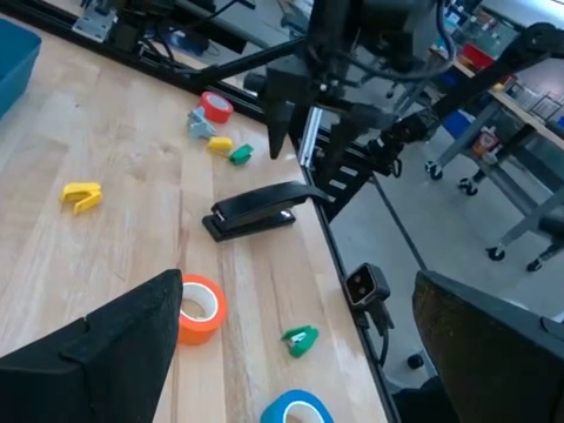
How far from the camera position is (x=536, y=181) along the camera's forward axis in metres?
3.74

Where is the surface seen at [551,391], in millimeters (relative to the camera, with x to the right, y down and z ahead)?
(44, 29, 64)

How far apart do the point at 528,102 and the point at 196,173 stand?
3863 millimetres

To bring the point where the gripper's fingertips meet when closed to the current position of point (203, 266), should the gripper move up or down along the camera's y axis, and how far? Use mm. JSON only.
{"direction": "down", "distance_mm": 40}

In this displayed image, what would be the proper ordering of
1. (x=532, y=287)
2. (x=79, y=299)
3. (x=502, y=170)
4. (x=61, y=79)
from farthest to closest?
(x=502, y=170) > (x=532, y=287) > (x=61, y=79) > (x=79, y=299)

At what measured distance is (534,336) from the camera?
0.07m

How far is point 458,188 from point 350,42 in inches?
164.02

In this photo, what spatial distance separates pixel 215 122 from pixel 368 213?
2.13 meters

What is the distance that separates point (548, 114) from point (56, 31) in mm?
3867

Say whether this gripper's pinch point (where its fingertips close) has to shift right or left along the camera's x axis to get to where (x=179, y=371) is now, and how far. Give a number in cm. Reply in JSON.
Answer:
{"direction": "left", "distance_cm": 9.1}

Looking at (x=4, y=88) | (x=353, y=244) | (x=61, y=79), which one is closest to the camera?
(x=4, y=88)

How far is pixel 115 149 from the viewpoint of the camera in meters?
0.48

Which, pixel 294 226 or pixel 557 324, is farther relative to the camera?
pixel 294 226

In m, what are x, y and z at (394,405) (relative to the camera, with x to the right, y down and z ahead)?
(0.121, 0.211, 0.415)

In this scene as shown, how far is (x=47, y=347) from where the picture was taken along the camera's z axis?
6.1 cm

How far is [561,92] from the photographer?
3.37m

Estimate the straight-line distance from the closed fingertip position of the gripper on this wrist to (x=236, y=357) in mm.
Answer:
277

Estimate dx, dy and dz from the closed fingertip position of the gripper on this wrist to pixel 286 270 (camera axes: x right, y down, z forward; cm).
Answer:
(0.1, 5.5, 37.6)

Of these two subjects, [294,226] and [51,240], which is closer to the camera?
[51,240]

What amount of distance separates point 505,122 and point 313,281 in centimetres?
398.5

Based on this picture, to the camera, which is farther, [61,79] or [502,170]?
[502,170]

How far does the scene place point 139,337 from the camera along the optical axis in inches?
2.99

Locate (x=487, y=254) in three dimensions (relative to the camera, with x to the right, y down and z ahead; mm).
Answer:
(1676, 353, 3209)

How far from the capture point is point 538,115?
3.42 m

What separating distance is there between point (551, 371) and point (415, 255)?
263.0 centimetres

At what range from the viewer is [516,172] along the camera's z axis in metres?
3.82

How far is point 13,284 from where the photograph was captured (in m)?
0.29
